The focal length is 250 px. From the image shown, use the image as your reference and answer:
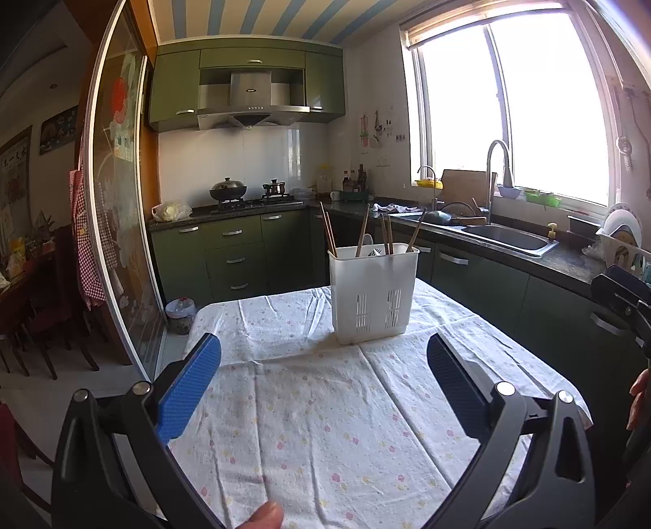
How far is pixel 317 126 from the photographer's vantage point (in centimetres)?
237.4

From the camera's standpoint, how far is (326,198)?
7.630 feet

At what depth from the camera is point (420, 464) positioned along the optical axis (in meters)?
0.194

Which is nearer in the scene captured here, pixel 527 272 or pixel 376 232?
pixel 527 272

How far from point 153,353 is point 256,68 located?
232.5 cm

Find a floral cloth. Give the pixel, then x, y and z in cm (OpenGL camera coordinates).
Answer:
(317, 415), at (-0.8, -18.9, -27.9)

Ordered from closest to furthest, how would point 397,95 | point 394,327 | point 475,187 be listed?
1. point 394,327
2. point 475,187
3. point 397,95

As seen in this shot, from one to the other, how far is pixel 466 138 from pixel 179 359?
7.690 feet

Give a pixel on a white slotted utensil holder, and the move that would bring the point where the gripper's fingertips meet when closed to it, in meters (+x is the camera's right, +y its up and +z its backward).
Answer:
[372,293], offset (0.079, -0.007, -0.263)

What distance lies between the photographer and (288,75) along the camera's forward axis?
1.849m

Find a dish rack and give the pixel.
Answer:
(621,246)

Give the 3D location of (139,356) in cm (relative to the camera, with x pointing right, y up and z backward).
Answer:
(-95.1, -46.2, -97.6)

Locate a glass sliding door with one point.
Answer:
[117,227]

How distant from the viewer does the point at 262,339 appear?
44.1 centimetres

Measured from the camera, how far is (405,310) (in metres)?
0.421

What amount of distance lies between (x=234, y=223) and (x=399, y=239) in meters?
1.247

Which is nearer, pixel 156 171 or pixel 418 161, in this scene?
pixel 418 161

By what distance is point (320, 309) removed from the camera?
54.3 cm

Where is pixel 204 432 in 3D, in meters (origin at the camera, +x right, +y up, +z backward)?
(-0.149, -0.207, -0.238)

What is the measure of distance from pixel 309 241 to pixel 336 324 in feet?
5.676

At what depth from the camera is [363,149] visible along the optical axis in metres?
2.046

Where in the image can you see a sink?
(504,238)
